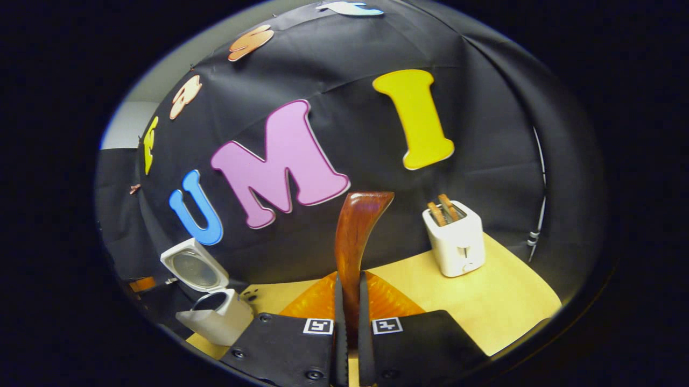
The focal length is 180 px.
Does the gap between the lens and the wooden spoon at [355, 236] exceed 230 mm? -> no
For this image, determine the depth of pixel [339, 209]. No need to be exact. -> 474 mm
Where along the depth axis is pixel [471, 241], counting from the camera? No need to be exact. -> 303 mm
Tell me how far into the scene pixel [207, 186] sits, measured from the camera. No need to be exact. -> 441 mm
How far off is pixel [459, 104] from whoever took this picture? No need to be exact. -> 326 mm
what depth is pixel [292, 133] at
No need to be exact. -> 390 mm
